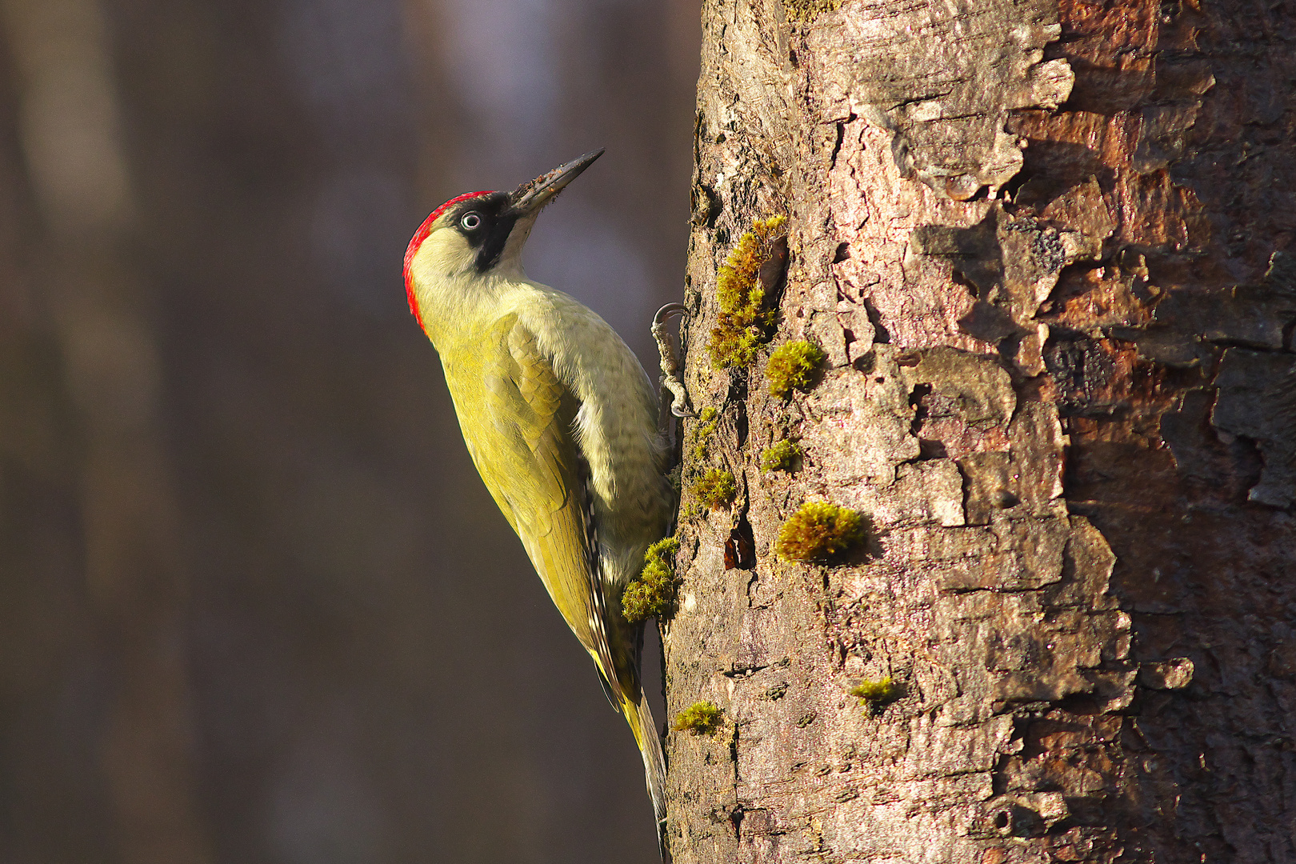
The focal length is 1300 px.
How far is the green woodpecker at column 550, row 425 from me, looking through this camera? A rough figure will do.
52 centimeters.
